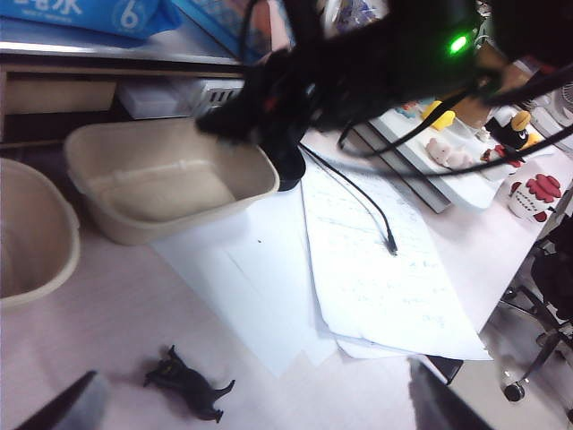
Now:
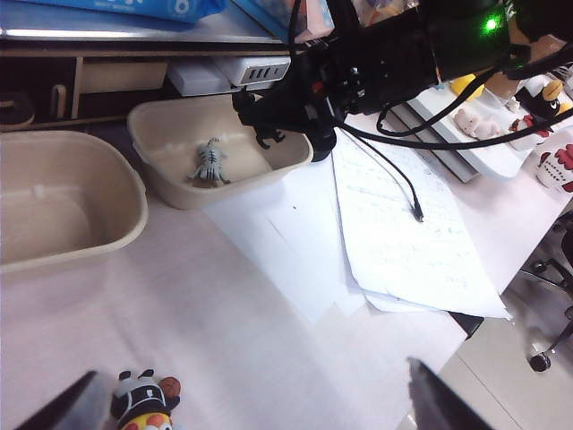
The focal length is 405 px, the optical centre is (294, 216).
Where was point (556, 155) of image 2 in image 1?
[527, 185]
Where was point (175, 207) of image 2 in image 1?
[120, 243]
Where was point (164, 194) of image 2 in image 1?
[106, 229]
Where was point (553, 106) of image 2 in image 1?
[522, 136]
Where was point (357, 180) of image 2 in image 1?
[328, 211]
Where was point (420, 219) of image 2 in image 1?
[394, 253]
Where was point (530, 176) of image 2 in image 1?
[502, 206]
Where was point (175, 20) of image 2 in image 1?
[122, 35]
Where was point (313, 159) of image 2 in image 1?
[280, 188]
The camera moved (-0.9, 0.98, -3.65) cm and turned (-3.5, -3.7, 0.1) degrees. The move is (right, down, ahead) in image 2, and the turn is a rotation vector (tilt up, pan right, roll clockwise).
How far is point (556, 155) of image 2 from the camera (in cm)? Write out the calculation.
Match in image 1: (527, 185)
Lens distortion: small
Corrected for the turn = (527, 185) rotated by (3.5, 3.7, -0.1) degrees = (565, 158)
Disparity in x = 565 - 556 = 9 px, too small to triangulate
Estimated depth ≈ 77.1 cm
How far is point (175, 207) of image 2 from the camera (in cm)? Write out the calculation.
Match in image 1: (120, 243)
Lens distortion: small
Corrected for the turn = (120, 243) rotated by (3.5, 3.7, -0.1) degrees = (151, 218)
Disparity in x = 151 - 175 = -24 px
Pixels from centre = 151 - 294 = -143 px
Depth = (focal length · move right - pixels from centre · move ahead) / disparity = (405 · (-0.9) - (-143) · (-3.65)) / (-24) = (-364.5 - 521.95) / (-24) = -886.45 / (-24) = 36.9 cm
